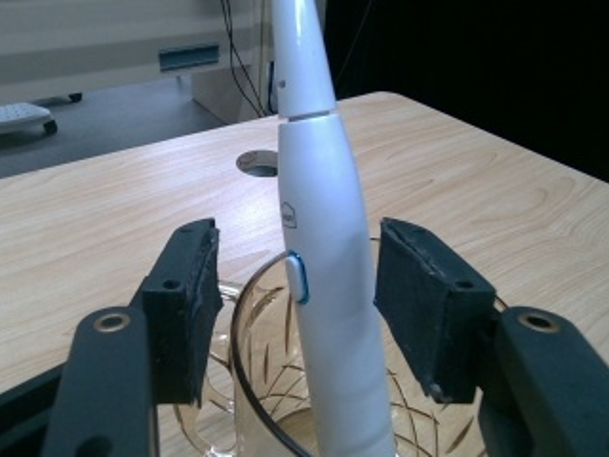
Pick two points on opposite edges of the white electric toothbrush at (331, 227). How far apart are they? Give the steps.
Actual size ≈ 1.9 cm
Opposite edges: (285, 235), (365, 222)
Size in pixels = √((365 − 285)² + (235 − 222)²) = 81 px
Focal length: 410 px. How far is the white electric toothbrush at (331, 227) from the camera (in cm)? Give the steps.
Depth = focal length × actual size ÷ size in pixels = 410 × 1.9 ÷ 81 = 9.6 cm
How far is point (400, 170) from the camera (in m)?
0.371
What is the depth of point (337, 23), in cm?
131.0
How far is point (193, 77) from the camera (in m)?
1.935
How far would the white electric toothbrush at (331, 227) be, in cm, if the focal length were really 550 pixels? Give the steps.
Depth = focal length × actual size ÷ size in pixels = 550 × 1.9 ÷ 81 = 12.9 cm
